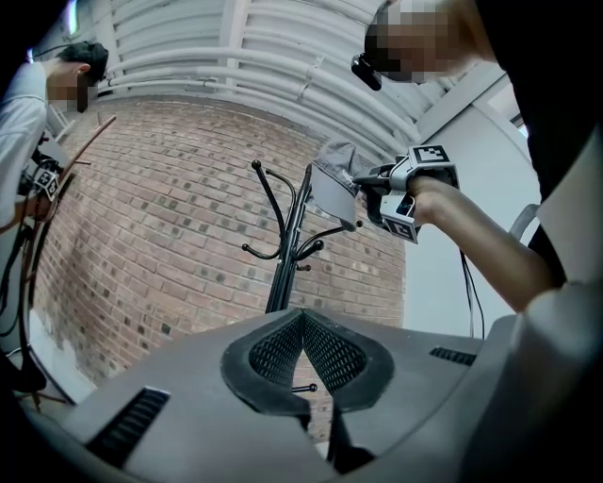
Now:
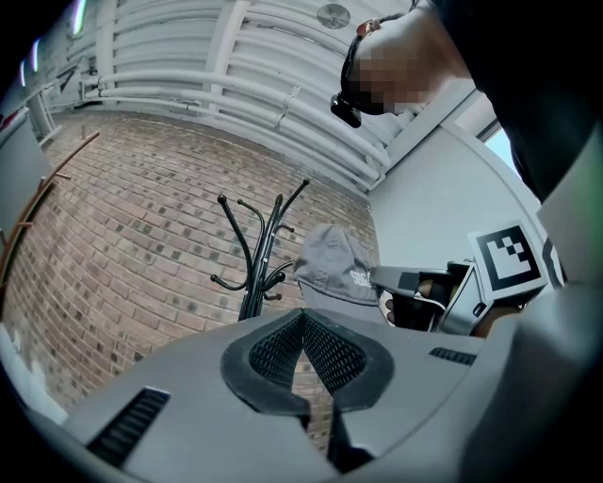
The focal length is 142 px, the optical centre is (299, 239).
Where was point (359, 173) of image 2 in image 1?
[387, 147]
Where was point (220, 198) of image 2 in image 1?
[255, 163]
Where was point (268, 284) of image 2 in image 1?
[304, 252]
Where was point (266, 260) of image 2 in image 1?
[299, 230]
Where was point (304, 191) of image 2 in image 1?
hidden
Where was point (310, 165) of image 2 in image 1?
[335, 138]
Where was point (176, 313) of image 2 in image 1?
[205, 284]
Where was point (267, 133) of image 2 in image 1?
[289, 105]
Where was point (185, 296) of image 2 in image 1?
[213, 267]
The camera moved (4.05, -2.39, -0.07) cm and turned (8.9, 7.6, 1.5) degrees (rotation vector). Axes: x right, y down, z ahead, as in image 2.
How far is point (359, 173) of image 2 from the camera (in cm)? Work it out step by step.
Same point in image 1: (387, 147)
Lens distortion: too large to triangulate
Estimated depth ≈ 127.4 cm
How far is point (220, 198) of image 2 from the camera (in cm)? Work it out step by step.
Same point in image 1: (255, 163)
Lens distortion: too large to triangulate
Estimated depth ≈ 28.9 cm
